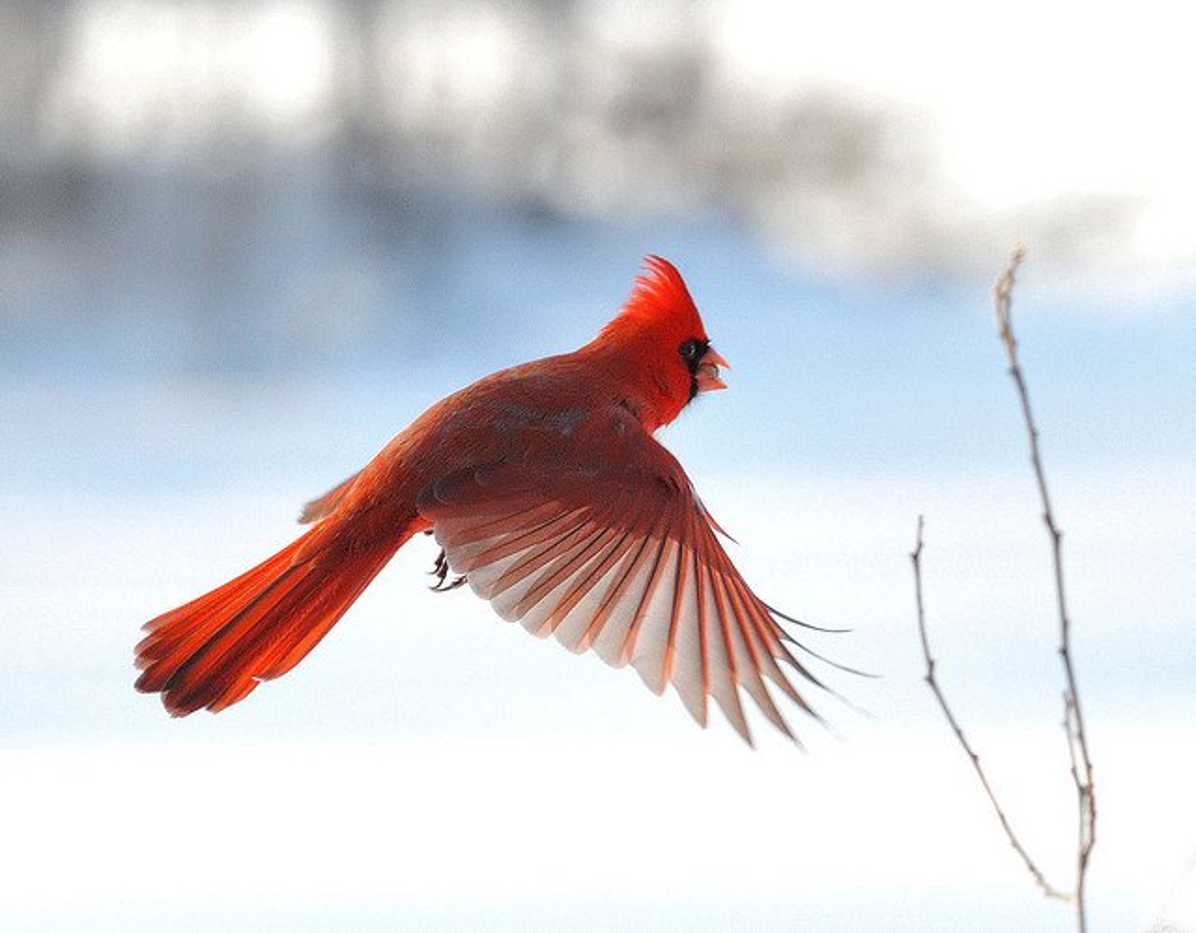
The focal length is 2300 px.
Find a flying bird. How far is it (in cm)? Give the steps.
Position in the image: (524, 531)
Edge pixels: (148, 627), (692, 492)
Apparent size = √((692 - 148)² + (627 - 492)²) = 561 px
Physical size ≈ 18.2 cm
Distance from the camera = focal length · physical size / apparent size = 2300 · 18.2 / 561 = 74.6 cm
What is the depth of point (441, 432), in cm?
75.5
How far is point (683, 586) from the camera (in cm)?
74.1
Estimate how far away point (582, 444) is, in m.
0.764
